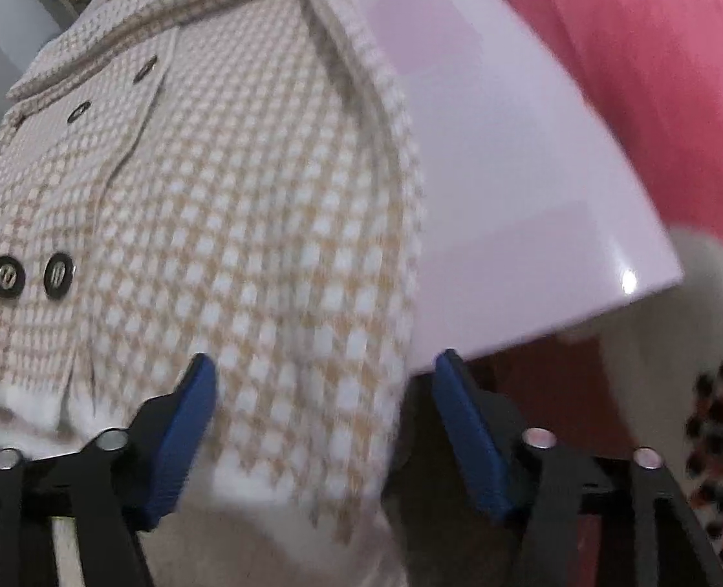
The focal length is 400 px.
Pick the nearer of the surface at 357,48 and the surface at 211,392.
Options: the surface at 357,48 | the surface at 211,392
the surface at 211,392
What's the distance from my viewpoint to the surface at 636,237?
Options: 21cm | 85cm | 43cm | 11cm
11cm
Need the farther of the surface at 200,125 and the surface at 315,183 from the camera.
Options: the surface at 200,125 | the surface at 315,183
the surface at 200,125
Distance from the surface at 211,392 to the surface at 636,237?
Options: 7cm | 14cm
14cm
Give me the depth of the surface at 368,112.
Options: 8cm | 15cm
15cm
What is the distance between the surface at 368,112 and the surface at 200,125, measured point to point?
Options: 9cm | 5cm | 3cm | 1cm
9cm
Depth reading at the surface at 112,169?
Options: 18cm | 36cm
18cm
